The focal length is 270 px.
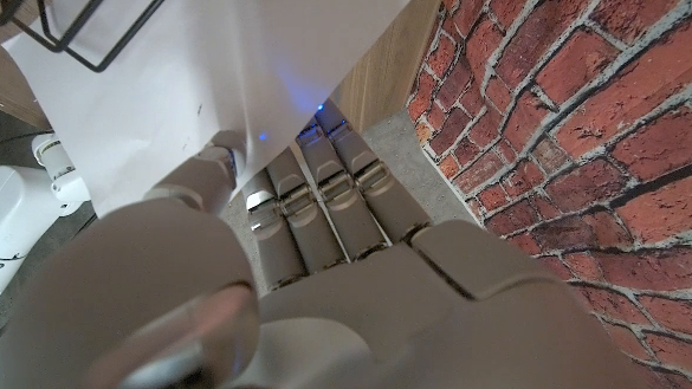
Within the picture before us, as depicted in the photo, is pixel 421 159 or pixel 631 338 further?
pixel 421 159

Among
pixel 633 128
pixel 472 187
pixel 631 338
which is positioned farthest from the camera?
pixel 472 187

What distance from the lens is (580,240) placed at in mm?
524

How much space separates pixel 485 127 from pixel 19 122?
84.3 centimetres

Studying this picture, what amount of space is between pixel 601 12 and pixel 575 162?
18.6 centimetres

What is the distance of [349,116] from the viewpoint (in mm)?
768

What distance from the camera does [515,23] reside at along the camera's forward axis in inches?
16.88

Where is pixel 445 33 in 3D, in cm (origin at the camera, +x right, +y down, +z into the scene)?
(23.1, -34.6, 63.8)

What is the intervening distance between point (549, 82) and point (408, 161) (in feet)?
1.501

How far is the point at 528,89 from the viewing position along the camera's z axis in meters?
0.444

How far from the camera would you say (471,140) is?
71.5 centimetres

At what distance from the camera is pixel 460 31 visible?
20.60 inches

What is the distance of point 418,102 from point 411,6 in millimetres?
324

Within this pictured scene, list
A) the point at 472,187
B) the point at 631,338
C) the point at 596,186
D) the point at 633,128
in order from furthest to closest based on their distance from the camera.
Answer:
the point at 472,187, the point at 631,338, the point at 596,186, the point at 633,128

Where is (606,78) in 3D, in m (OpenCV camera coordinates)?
(0.331, -0.135, 0.358)

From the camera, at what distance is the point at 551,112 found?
0.424 meters

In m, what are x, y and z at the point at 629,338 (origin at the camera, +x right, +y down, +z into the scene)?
(0.522, 0.246, 0.510)

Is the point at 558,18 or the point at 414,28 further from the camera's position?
the point at 414,28

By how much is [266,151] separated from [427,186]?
29.91 inches

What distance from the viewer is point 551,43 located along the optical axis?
392 millimetres

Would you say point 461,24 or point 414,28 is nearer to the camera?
point 461,24

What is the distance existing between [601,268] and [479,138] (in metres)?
0.341

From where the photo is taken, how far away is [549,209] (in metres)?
0.567
